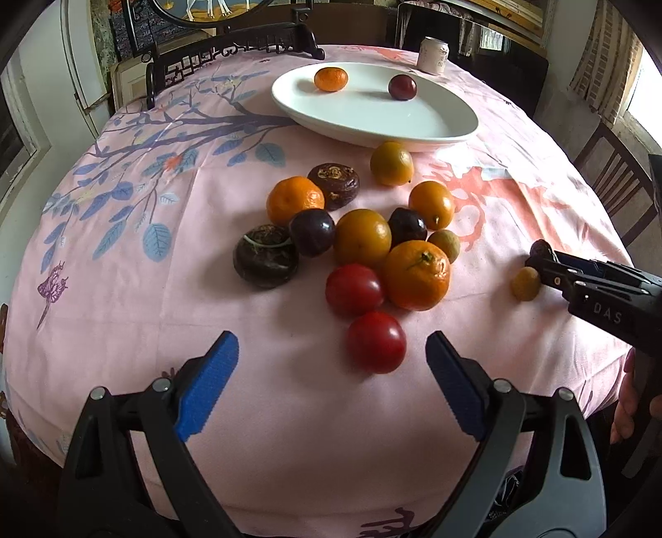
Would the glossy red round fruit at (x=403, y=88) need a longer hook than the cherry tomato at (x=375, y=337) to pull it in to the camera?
yes
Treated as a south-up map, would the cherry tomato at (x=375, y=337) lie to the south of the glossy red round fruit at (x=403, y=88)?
no
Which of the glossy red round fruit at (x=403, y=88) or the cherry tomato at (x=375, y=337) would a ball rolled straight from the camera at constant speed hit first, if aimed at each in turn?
the cherry tomato
